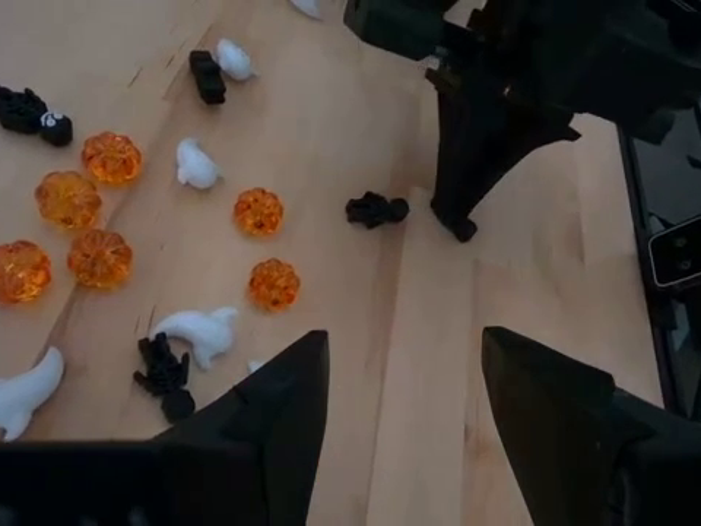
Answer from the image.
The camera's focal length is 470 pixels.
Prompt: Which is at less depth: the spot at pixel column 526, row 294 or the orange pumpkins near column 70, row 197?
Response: the orange pumpkins near column 70, row 197

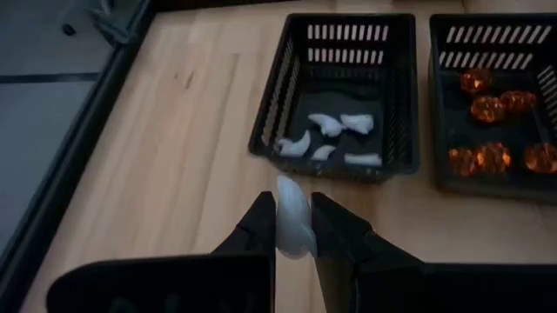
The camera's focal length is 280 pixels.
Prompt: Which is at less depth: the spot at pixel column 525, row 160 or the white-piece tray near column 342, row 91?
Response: the spot at pixel column 525, row 160

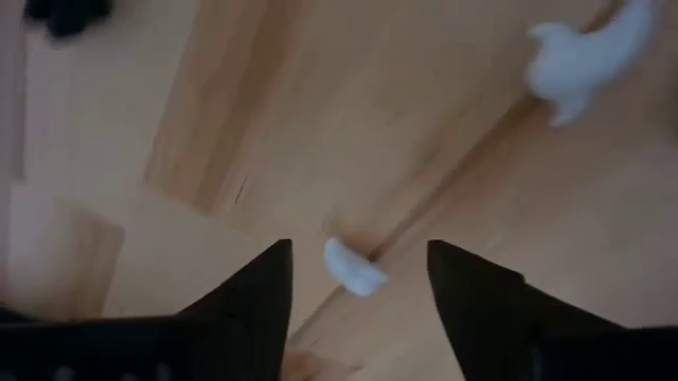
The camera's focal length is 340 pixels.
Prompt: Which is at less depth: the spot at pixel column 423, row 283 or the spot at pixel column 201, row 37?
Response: the spot at pixel column 201, row 37

